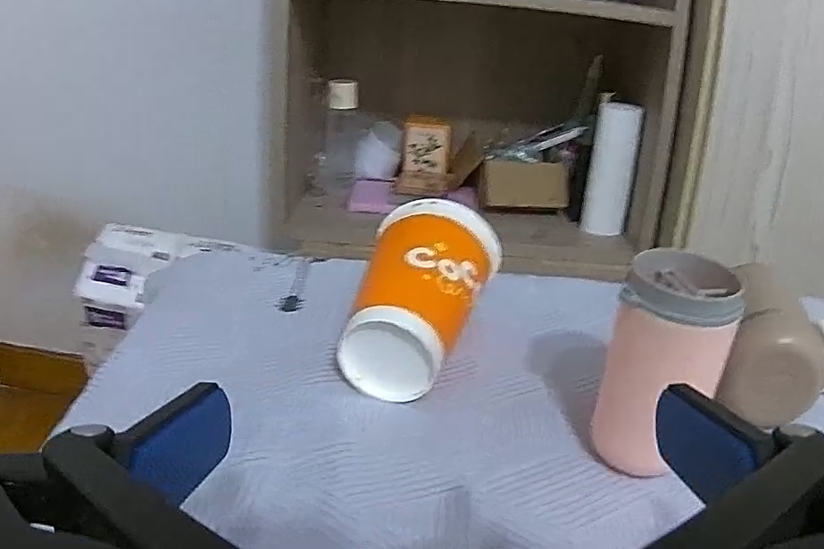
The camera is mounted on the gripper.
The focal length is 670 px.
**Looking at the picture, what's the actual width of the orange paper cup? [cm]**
6.9

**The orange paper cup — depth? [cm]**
42.7

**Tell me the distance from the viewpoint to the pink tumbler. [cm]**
29.3

